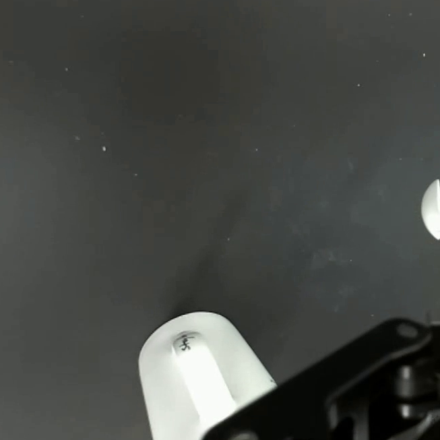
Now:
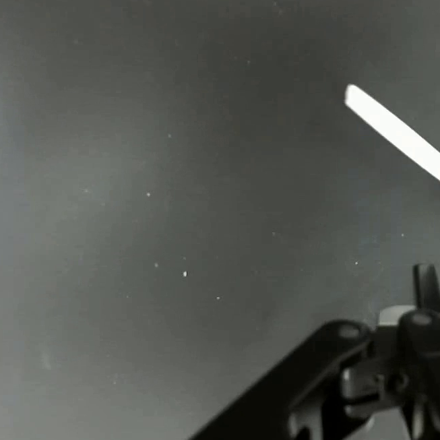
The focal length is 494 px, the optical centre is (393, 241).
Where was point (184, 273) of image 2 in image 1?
[103, 147]
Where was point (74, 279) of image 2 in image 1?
[2, 148]
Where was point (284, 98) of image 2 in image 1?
out of view
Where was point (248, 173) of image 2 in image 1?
[151, 58]
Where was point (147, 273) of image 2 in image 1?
[68, 147]
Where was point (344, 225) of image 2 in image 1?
[241, 113]
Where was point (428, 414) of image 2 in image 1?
on the gripper
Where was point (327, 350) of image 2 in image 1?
on the gripper
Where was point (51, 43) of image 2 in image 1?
out of view
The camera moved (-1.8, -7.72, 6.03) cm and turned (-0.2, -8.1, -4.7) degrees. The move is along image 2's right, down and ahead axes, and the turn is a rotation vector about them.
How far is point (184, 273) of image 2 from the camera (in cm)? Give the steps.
Match in image 1: (103, 147)
Lens distortion: small
With the camera's turn undone = (103, 147) rotated by (0.2, 8.1, 4.7) degrees = (198, 132)
Disparity in y = 132 − 273 = -141 px
Pixels from centre = 132 − 241 = -109 px
Depth = (focal length × move down − pixels from centre × move ahead) / disparity = (494 × (-7.72) − (-109) × 6.03) / (-141) = (-3813.68 − (-657.27)) / (-141) = -3156.41 / (-141) = 22.4 cm
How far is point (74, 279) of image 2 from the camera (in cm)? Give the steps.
Match in image 1: (2, 148)
Lens distortion: small
With the camera's turn undone = (2, 148) rotated by (0.2, 8.1, 4.7) degrees = (112, 129)
Disparity in y = 129 − 279 = -150 px
Pixels from centre = 129 − 241 = -112 px
Depth = (focal length × move down − pixels from centre × move ahead) / disparity = (494 × (-7.72) − (-112) × 6.03) / (-150) = (-3813.68 − (-675.36)) / (-150) = -3138.32 / (-150) = 20.9 cm
